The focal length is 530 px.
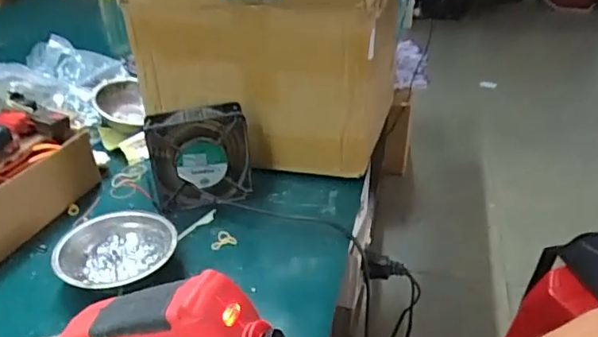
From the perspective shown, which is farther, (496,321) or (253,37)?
(496,321)

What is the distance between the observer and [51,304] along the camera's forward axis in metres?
0.533

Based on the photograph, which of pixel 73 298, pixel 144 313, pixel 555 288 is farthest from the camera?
pixel 555 288

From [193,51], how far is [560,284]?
68.5cm

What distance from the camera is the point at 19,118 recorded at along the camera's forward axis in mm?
636

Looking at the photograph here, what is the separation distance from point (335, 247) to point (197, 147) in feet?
0.661

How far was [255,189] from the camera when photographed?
0.685 metres

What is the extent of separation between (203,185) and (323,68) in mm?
209

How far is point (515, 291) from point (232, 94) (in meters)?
1.157

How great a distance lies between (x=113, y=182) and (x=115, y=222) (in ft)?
0.465

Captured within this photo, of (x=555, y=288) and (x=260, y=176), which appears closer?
(x=260, y=176)

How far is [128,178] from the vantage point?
2.390 feet

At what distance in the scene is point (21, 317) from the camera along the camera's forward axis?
50.9cm

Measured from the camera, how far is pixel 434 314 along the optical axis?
140.0 cm

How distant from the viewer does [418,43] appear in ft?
6.514

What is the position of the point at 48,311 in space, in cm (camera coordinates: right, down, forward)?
(-25.9, 14.7, 52.2)

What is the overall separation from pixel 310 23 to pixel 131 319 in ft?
1.622

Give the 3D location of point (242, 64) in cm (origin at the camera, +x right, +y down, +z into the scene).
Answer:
(-7.3, -13.0, 68.4)

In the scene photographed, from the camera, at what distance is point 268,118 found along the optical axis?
74.1 centimetres

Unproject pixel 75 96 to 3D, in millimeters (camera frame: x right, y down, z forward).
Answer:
(-364, -117, 857)

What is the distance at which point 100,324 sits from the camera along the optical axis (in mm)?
205

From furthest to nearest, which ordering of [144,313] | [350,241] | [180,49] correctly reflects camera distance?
1. [180,49]
2. [350,241]
3. [144,313]

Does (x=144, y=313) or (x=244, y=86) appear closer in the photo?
(x=144, y=313)
